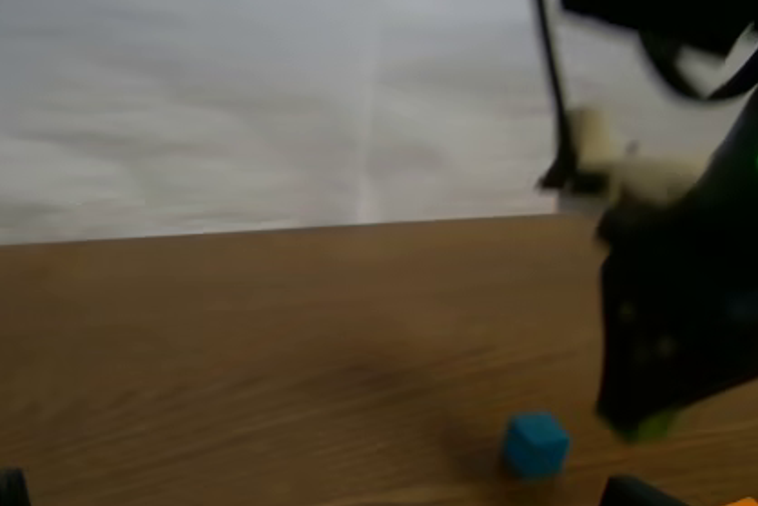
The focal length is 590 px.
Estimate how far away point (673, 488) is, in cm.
34.9
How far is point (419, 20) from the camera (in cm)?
59.5
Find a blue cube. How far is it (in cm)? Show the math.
Location: (534, 452)
Opposite edges: (535, 412), (535, 477)
Size in the image = 477 - 412 = 65 px
True size ≈ 3.9 cm
Distance from the camera = focal length · true size / size in the image = 590 · 3.9 / 65 = 35.4 cm
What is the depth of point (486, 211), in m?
0.73
